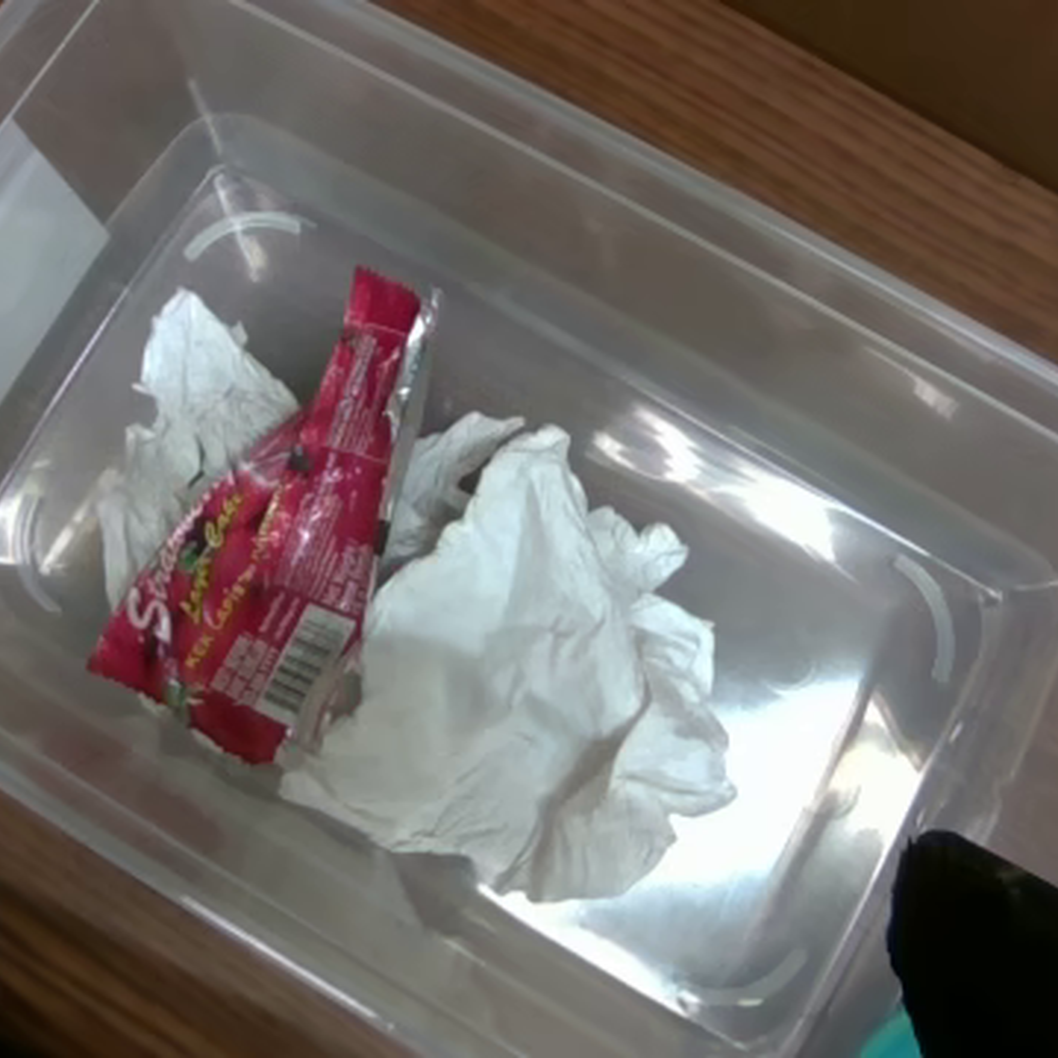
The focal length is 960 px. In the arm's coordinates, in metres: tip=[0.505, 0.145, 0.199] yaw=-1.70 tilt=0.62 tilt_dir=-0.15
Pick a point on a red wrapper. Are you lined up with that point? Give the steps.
Red wrapper: pixel (268, 545)
Going straight down, the gripper lands at: (428, 757)
Offset right in the image ~ -0.045 m
Offset up in the image ~ 0.058 m
Image right, in the arm's axes = (cos(yaw), sin(yaw)) = (cos(-1.70), sin(-1.70)) = (-0.129, -0.992)
Image up, in the arm's axes = (-sin(yaw), cos(yaw)) = (0.992, -0.129)
Move = offset right * image right + offset up * image up = -0.045 * (-0.129, -0.992) + 0.058 * (0.992, -0.129) = (0.063, 0.037) m
Target = tip + move = (0.505, 0.145) + (0.063, 0.037) = (0.568, 0.182) m
Distance to move = sqrt(0.063**2 + 0.037**2) = 0.073 m
Lined up (within 0.02 m)? 0.073 >= 0.02, so no
